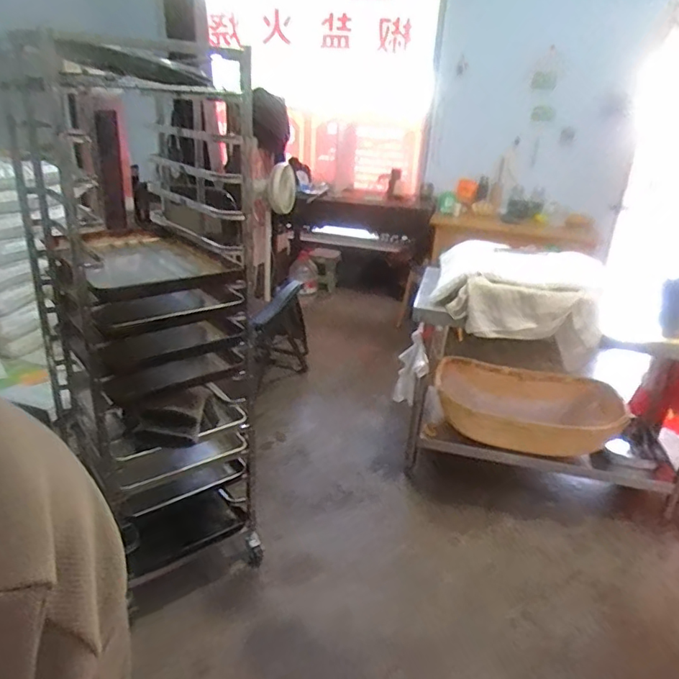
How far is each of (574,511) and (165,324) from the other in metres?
1.846

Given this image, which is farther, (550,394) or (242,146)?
(550,394)

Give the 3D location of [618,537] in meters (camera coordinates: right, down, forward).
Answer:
(1.107, 0.785, 2.148)

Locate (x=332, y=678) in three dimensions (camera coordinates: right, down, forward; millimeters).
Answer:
(-20, 986, 1575)

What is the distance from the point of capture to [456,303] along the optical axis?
2080 mm

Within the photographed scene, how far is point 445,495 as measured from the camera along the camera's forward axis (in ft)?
7.897

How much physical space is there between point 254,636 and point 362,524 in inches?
23.63

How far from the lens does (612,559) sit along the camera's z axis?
2080mm

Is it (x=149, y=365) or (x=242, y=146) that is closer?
(x=242, y=146)

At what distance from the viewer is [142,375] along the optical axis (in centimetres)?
154.5

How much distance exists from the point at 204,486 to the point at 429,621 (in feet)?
2.784

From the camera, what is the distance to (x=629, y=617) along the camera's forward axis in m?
1.885

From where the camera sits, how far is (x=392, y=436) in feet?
8.891

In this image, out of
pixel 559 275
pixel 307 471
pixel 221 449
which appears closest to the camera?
pixel 221 449

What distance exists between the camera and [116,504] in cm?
158.1

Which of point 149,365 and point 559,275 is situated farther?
point 559,275

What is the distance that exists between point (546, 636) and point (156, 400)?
145.2cm

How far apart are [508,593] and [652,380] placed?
44.08 inches

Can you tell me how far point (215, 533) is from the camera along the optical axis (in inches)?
74.42

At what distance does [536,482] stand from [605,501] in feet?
0.922

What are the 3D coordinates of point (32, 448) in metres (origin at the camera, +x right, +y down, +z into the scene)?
(-0.111, 0.039, 0.196)

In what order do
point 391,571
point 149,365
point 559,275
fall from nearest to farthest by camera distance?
point 149,365 < point 391,571 < point 559,275

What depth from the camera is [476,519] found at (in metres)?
2.296
